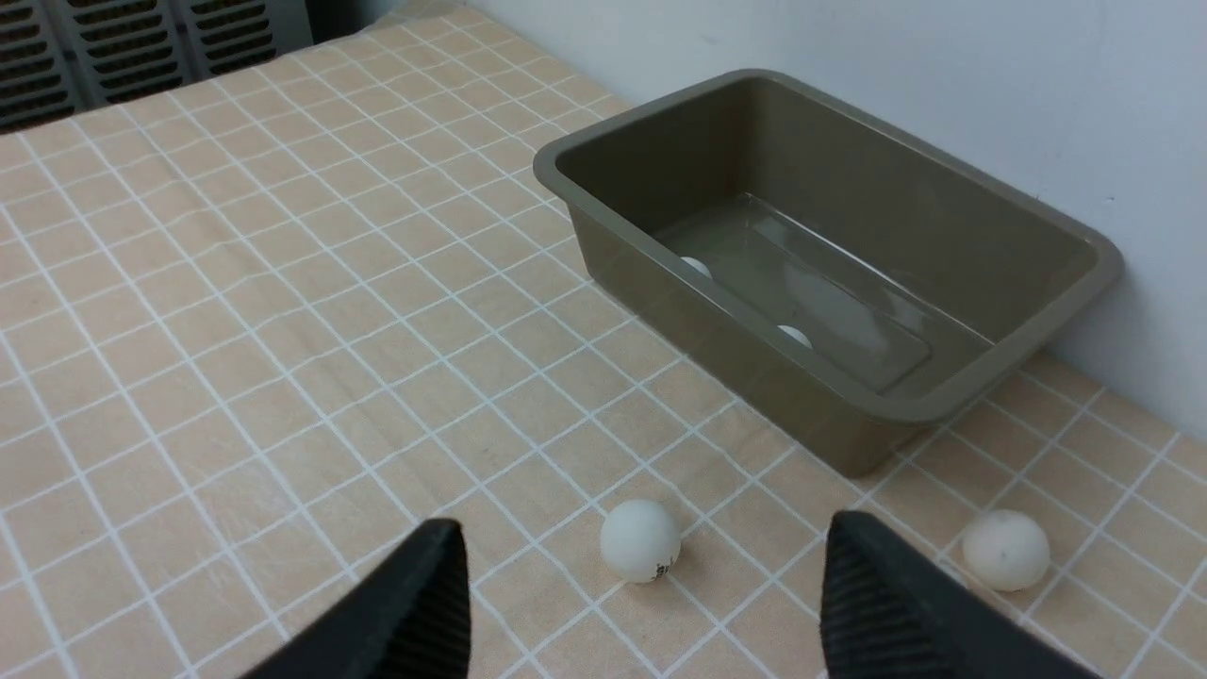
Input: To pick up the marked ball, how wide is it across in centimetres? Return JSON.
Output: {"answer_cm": 4.0}
